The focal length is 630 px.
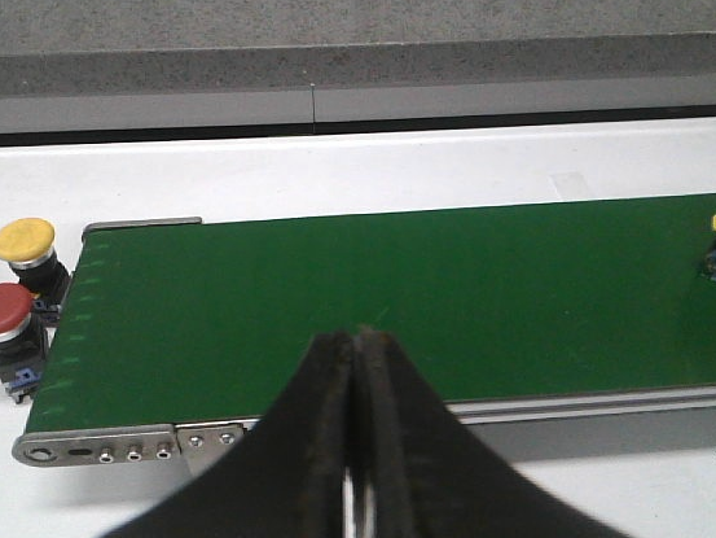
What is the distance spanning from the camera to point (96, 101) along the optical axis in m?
0.572

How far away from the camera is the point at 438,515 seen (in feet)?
0.218

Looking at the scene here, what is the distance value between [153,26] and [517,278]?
395mm

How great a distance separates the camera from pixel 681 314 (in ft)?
1.232

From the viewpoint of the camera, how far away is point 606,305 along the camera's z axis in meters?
0.380

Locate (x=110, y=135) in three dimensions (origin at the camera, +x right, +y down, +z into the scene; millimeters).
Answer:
(-238, -128, 604)

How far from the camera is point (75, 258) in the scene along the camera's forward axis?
0.500 meters

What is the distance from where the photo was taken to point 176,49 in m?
0.533

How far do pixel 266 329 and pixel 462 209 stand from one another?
0.162 m

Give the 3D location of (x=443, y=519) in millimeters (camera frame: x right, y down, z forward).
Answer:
(9, 25, 66)

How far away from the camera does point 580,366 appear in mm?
352

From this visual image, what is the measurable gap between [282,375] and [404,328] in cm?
7.4

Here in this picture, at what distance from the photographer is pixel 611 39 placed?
55.3 cm

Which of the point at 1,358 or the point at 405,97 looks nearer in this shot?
the point at 1,358

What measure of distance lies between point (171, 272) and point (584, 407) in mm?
253

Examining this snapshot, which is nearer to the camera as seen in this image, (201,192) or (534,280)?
(534,280)

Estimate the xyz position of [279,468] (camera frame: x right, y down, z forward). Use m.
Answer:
(-0.009, 0.023, 0.075)

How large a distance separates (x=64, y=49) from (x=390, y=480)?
560mm

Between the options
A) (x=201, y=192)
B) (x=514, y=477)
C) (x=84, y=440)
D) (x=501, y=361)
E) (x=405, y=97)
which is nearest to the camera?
(x=514, y=477)

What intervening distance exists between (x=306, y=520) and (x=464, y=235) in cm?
36.7

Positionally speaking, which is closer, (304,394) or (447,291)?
(304,394)

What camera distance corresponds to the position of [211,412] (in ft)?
1.089

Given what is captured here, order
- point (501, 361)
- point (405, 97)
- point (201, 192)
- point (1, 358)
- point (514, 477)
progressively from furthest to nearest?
point (405, 97) > point (201, 192) > point (1, 358) > point (501, 361) > point (514, 477)
